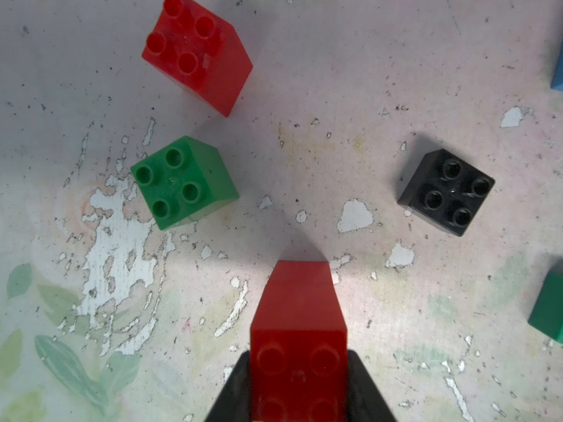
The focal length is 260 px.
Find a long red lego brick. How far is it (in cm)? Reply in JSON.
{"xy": [296, 313], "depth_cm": 9.4}
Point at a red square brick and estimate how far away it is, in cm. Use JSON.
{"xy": [194, 49], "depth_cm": 11.4}
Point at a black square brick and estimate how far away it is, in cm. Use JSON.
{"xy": [447, 191], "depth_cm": 12.9}
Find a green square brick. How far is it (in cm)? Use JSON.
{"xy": [182, 180], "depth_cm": 11.8}
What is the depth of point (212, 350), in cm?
16.6
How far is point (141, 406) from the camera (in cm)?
17.2
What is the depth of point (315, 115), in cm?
14.8
